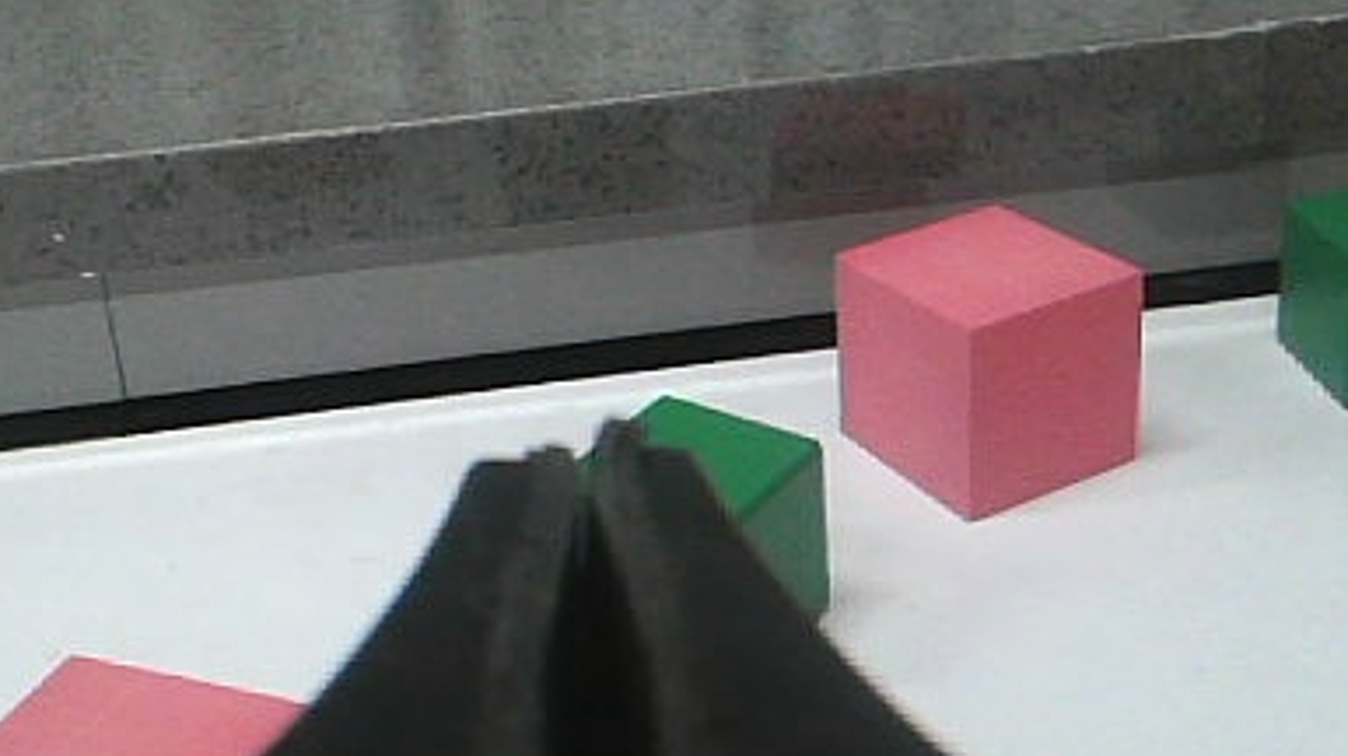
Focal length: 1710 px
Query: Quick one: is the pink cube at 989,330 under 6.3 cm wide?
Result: No
